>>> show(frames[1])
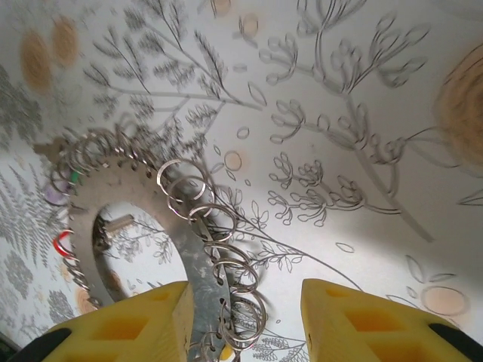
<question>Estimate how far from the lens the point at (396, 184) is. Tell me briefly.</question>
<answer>About 0.099 meters.</answer>
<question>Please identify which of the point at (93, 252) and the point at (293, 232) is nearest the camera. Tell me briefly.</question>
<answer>It's the point at (293, 232).</answer>
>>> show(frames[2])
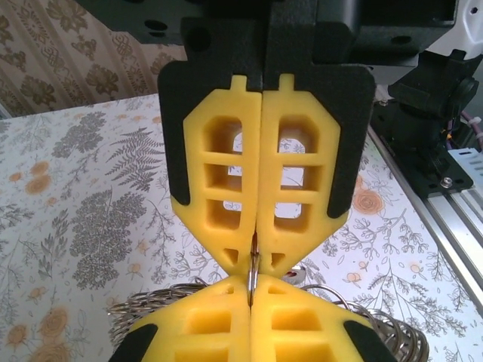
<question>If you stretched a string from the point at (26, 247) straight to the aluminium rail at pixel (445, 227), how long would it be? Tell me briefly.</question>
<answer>They're about 0.534 meters apart.</answer>
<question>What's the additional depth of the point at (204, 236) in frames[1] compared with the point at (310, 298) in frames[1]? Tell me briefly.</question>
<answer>My estimate is 0.064 meters.</answer>
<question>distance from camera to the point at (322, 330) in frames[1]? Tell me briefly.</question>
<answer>0.071 meters or so.</answer>
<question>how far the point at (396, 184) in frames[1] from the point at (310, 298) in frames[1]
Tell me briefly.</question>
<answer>About 0.049 meters.</answer>
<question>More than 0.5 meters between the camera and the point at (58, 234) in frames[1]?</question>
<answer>No.</answer>
